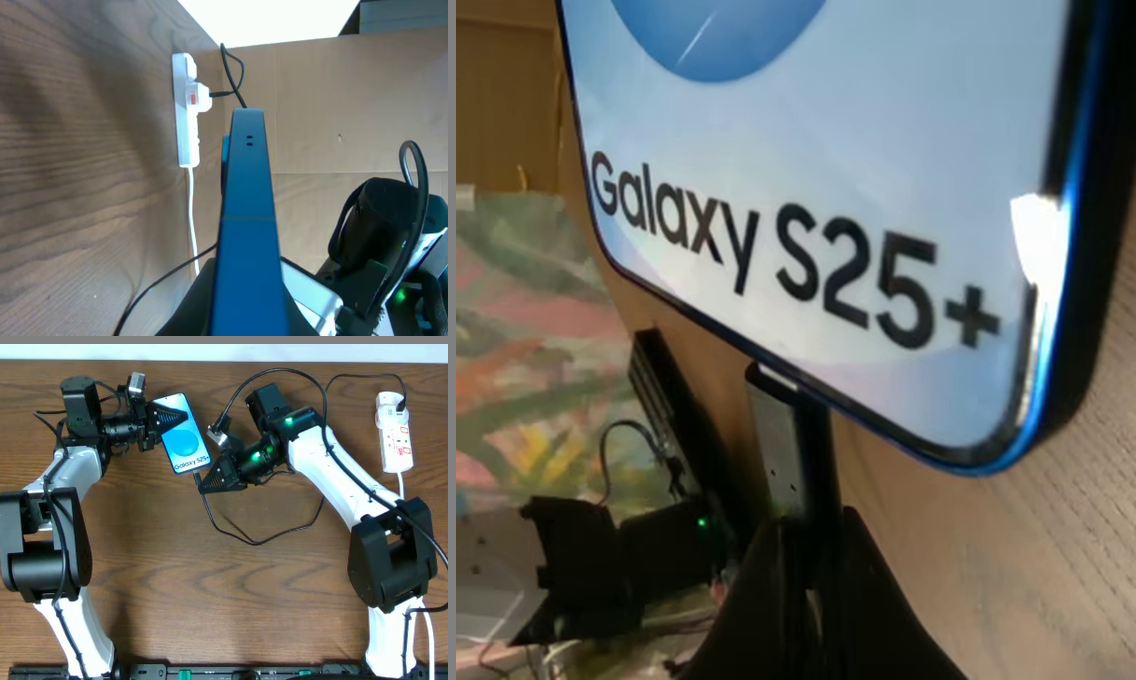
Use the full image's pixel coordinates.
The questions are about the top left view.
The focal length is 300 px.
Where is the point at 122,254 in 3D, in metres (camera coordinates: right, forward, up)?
(-0.122, 0.367, -0.104)

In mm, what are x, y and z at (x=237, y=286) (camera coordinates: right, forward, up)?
(3, 65, -25)

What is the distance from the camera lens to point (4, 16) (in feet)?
0.717

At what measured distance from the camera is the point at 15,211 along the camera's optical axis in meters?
0.223

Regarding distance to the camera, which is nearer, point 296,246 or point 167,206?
point 167,206

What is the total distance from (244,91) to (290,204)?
40.0 centimetres

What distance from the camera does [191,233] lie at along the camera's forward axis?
61.7 centimetres

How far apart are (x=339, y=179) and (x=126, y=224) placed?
29.81 inches

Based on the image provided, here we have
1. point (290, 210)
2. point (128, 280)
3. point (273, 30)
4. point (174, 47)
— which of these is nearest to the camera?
point (128, 280)

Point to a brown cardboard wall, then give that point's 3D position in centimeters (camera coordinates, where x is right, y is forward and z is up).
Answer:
[380,102], at (46.4, 88.3, 19.2)

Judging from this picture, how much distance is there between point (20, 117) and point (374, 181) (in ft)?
0.881

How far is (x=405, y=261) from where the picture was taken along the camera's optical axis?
187 millimetres

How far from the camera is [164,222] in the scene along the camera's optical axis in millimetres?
497

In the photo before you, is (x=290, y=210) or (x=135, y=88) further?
(x=290, y=210)

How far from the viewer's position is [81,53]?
0.990ft

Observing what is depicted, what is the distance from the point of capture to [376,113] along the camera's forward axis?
892mm

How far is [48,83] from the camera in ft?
0.851

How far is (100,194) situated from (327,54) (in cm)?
80.8
